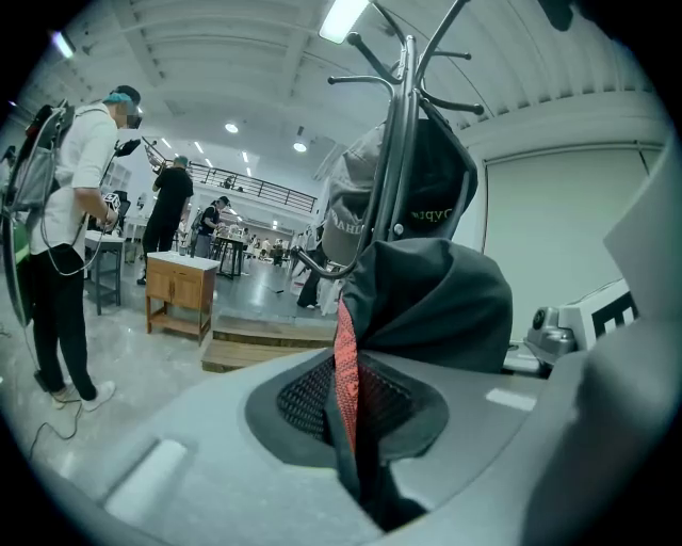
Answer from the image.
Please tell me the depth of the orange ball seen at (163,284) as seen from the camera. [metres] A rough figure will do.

I can't answer that: there isn't an orange ball in the photo.

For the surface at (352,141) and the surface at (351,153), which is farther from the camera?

That's the surface at (352,141).

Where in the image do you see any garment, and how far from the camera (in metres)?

(431,305), 0.1 m

